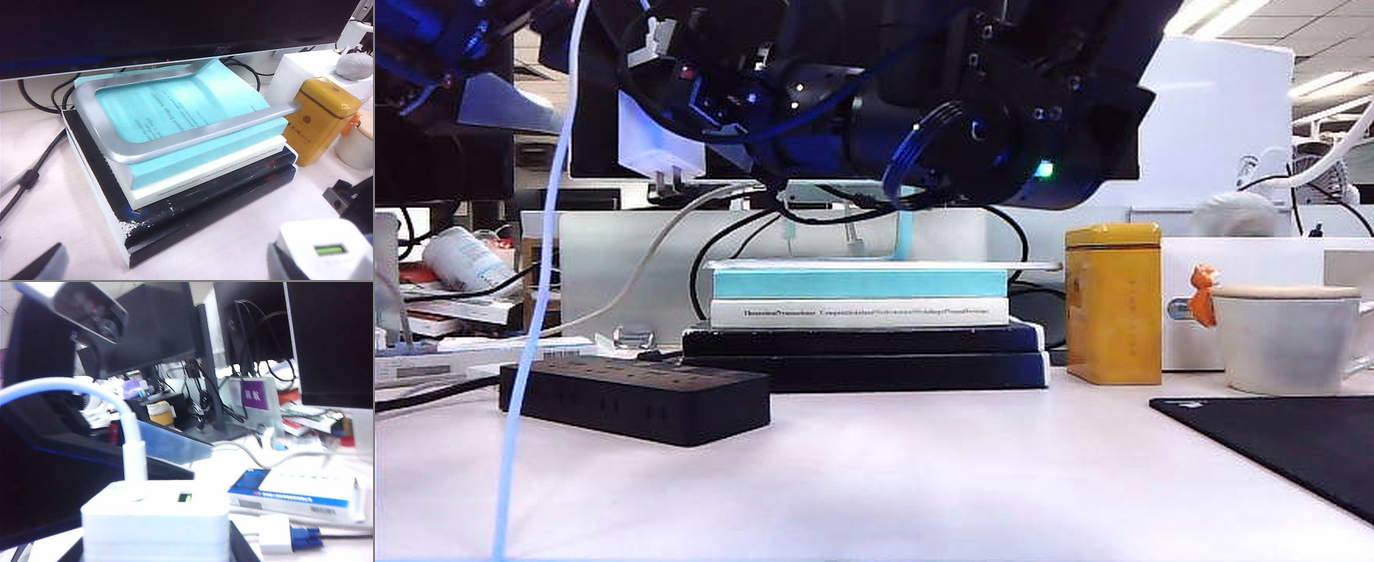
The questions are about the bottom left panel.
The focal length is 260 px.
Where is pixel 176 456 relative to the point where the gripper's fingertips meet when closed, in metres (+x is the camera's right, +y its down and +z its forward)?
(0.000, -0.012, 0.091)

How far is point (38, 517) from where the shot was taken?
0.10 metres

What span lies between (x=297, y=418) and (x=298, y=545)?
40.3 centimetres

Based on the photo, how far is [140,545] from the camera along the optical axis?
7.3 centimetres

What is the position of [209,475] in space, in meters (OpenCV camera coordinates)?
(0.045, 0.125, 0.610)

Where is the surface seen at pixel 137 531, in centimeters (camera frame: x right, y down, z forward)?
(-1.5, 3.1, 7.4)

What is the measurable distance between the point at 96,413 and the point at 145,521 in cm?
157.8

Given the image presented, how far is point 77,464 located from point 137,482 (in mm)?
40

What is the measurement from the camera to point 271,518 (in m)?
0.38

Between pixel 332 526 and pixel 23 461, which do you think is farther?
pixel 332 526

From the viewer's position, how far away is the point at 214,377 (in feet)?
2.73

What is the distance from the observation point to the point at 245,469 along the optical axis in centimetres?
59.3

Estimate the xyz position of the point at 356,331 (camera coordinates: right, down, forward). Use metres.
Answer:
(0.142, -0.076, 0.226)

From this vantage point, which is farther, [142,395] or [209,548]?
[142,395]

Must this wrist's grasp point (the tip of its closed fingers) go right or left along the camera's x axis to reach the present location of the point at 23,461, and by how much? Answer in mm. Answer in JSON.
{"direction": "left", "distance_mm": 57}

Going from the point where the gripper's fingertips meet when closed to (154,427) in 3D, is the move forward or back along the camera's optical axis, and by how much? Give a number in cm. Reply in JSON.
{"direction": "forward", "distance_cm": 9.1}

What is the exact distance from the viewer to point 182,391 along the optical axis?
129.7 cm

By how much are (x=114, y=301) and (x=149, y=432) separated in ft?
0.28

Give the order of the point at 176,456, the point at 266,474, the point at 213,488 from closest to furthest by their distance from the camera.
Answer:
the point at 213,488, the point at 176,456, the point at 266,474

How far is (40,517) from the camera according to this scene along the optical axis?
105 millimetres

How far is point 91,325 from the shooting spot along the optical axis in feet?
0.52

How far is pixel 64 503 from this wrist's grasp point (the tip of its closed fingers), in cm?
4.4

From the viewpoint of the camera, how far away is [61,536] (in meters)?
0.51

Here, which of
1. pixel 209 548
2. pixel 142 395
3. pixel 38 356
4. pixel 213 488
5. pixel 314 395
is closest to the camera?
pixel 209 548

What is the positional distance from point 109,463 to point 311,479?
1.355 ft

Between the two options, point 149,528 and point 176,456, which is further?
point 176,456

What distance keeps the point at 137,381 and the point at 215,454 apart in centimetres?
80.1
